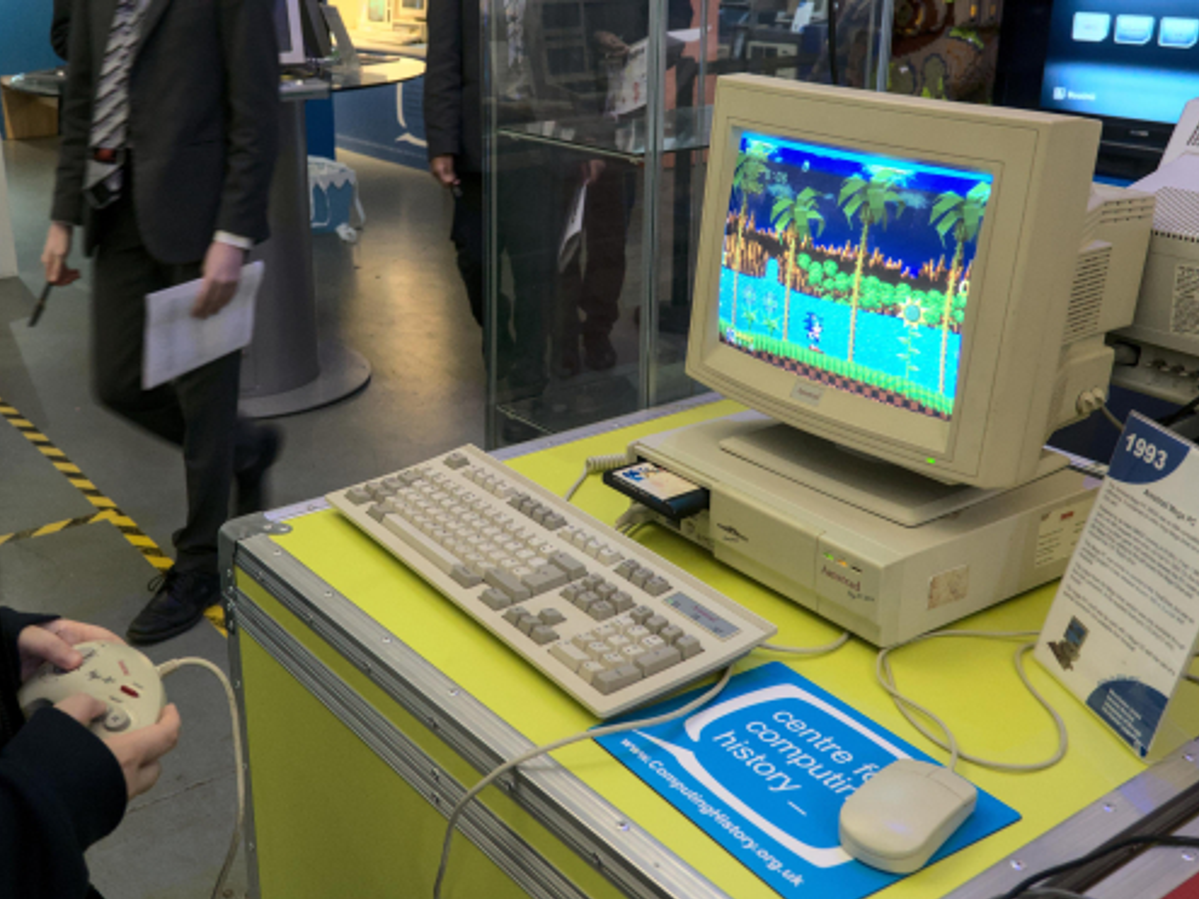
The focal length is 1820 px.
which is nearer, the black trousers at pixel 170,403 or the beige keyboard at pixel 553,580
The beige keyboard.

